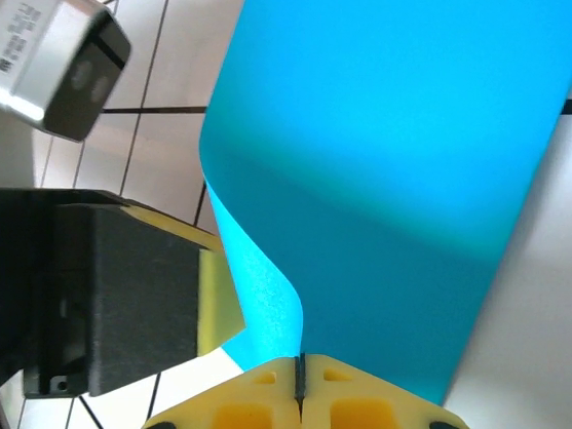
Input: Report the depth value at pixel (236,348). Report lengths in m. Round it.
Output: 0.14
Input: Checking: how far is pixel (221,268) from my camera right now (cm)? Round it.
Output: 13
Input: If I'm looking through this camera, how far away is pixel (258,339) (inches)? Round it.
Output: 4
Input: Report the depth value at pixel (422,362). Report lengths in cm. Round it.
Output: 11
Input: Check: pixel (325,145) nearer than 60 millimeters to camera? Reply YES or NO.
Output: NO
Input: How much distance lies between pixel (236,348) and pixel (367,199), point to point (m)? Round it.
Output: 0.07
